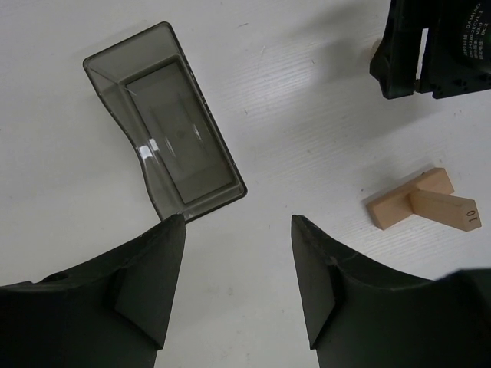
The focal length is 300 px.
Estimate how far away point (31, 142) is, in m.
0.309
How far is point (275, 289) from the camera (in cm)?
33.8
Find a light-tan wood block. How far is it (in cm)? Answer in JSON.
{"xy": [457, 212], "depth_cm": 25.0}
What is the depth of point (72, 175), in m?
0.315
